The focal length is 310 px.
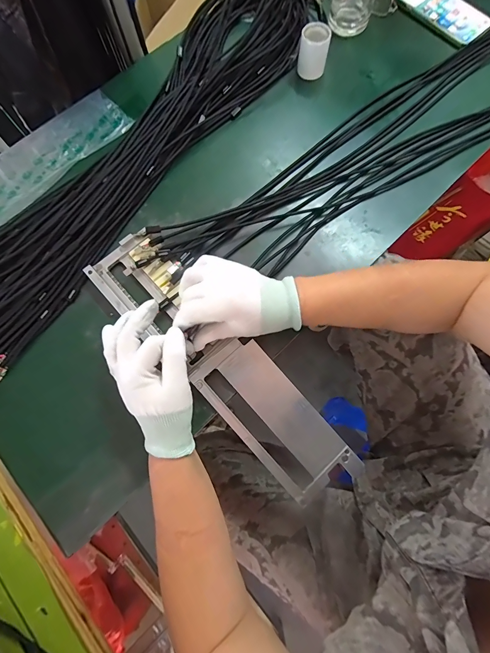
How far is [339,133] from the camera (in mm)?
477

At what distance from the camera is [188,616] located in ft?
0.912

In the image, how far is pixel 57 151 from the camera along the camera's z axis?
0.458m

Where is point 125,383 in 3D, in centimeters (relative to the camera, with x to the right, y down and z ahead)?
(-11.8, 5.6, 30.5)

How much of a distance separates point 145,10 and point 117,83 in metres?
1.324

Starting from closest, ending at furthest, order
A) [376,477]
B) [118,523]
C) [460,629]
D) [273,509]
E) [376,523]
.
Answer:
[460,629] < [376,523] < [376,477] < [273,509] < [118,523]

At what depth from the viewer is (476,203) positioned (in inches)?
23.19

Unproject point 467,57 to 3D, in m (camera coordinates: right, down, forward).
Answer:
(0.346, -0.418, 0.482)

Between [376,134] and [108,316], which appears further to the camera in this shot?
[376,134]

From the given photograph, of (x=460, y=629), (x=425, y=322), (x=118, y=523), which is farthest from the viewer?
(x=118, y=523)

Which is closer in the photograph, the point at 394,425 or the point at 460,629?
the point at 460,629

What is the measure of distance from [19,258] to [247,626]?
0.494 metres

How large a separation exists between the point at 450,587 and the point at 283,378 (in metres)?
0.222

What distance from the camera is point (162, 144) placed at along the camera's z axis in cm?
43.7

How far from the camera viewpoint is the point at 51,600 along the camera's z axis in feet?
0.991

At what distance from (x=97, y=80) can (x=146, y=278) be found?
0.370 meters

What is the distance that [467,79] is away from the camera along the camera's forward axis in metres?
0.491

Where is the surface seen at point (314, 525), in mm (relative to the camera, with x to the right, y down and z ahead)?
(104, 300, 464)

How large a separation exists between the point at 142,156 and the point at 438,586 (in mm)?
537

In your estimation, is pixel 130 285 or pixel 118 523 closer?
pixel 130 285

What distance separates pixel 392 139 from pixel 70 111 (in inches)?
19.68

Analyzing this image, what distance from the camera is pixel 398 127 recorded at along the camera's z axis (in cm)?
47.4

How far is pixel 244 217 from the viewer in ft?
1.404
